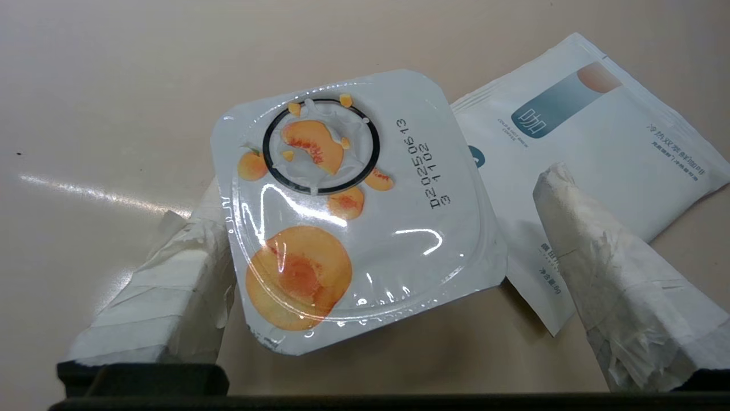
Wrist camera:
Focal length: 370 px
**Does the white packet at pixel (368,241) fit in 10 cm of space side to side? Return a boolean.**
true

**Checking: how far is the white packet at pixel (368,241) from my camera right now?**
8.1 cm

